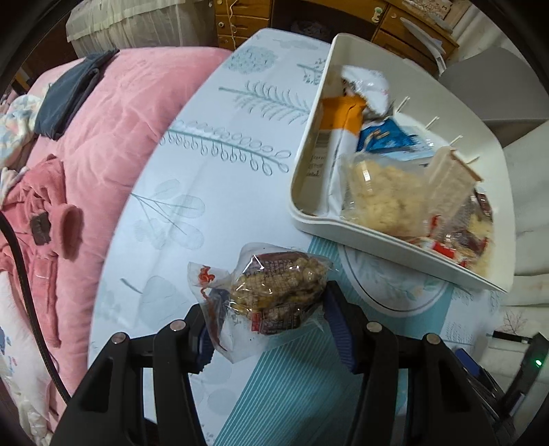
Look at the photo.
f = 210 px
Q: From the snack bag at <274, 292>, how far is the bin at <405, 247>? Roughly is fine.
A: 4 inches
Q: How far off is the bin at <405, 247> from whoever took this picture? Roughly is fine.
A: 5 inches
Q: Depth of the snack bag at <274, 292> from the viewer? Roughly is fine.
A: 4 inches
